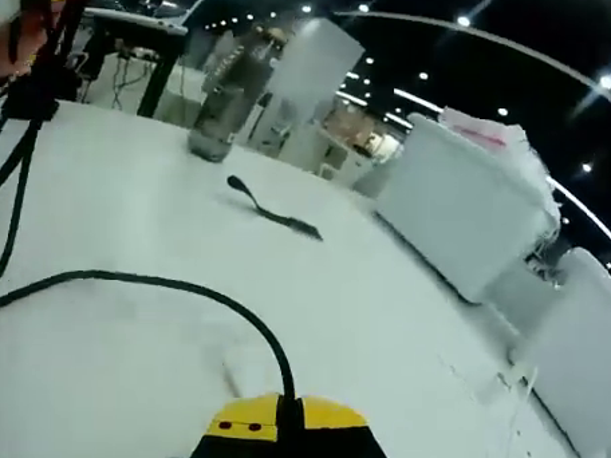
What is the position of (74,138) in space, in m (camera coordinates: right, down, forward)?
(-0.274, -0.119, 0.243)

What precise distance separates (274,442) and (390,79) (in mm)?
6086

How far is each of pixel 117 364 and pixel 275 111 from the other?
16.183 ft

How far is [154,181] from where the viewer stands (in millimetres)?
264

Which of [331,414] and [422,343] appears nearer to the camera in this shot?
[331,414]

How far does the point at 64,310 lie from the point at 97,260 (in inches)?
1.79

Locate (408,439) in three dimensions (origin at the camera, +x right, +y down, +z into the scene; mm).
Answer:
(72, 142, 145)

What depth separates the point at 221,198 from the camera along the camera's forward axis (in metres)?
0.31

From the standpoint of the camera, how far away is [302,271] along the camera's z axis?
0.882ft

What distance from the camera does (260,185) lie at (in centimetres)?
42.2

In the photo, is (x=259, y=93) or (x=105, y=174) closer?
(x=105, y=174)

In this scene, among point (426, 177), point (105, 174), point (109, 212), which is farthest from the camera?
point (426, 177)

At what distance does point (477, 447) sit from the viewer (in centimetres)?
15.9

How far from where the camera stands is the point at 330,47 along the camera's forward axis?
14.503 feet

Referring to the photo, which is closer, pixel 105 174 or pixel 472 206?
pixel 105 174

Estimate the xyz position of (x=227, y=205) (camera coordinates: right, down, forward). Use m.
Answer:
(-0.086, -0.027, 0.306)

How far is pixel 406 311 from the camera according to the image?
32.1cm

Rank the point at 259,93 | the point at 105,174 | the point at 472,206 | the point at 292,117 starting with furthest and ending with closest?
the point at 292,117
the point at 472,206
the point at 259,93
the point at 105,174

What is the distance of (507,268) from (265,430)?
59.2cm

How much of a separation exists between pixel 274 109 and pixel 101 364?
16.183 feet

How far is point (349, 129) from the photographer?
4134mm

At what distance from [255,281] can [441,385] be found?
20.4cm

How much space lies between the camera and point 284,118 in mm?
4648
